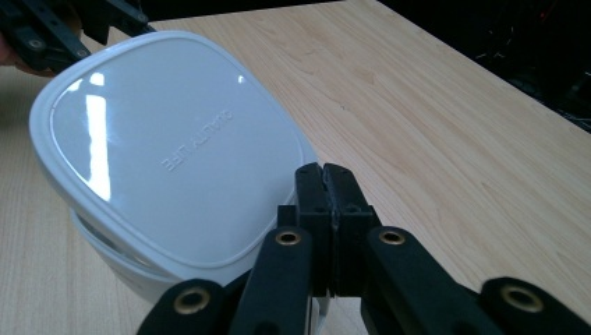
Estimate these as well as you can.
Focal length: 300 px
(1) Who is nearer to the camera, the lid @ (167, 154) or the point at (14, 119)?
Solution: the lid @ (167, 154)
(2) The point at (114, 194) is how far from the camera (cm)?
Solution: 9.0cm
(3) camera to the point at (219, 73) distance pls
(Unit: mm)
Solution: 142mm
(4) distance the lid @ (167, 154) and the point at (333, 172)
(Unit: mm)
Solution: 58mm
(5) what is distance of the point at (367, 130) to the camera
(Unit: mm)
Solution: 320mm
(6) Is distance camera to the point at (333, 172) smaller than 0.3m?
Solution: yes
